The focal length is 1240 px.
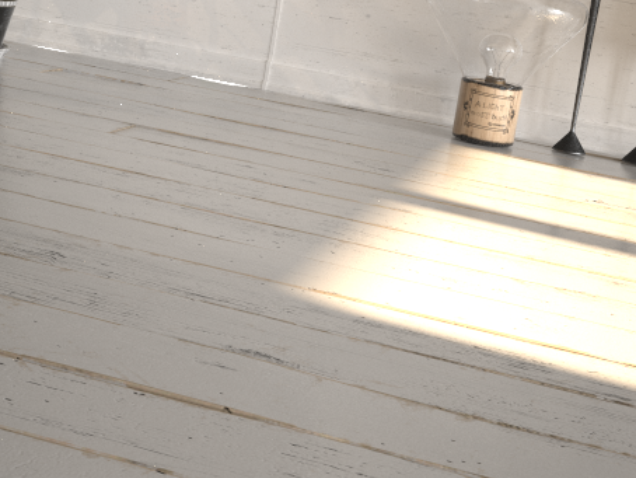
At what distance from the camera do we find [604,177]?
3.11 m

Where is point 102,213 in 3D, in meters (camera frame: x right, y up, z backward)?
(-0.33, 0.04, -1.92)

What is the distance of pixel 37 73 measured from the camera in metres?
3.23

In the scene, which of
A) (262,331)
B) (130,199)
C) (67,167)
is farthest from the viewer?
(67,167)

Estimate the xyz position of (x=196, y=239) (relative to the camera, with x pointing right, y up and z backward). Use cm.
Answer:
(-18, 0, -186)

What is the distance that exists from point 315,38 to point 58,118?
3.89 ft

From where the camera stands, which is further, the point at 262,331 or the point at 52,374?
the point at 262,331

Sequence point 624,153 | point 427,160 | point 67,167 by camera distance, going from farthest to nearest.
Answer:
point 624,153 > point 427,160 > point 67,167

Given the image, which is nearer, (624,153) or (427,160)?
(427,160)

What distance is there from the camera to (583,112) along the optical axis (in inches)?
138

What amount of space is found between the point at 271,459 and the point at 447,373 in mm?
366

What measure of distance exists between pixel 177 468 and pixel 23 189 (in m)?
0.98

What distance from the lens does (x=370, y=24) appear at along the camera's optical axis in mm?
3591

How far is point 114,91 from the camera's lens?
3.14 metres

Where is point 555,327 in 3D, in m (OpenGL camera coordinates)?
(0.32, -0.12, -1.72)

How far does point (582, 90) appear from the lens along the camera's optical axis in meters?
3.36

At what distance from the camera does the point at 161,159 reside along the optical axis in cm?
240

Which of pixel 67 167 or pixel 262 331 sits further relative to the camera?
pixel 67 167

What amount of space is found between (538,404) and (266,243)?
2.00 feet

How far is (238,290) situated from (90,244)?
0.24 m

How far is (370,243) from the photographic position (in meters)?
2.02

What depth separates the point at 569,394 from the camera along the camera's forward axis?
1.47 meters

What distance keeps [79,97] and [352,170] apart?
77 centimetres
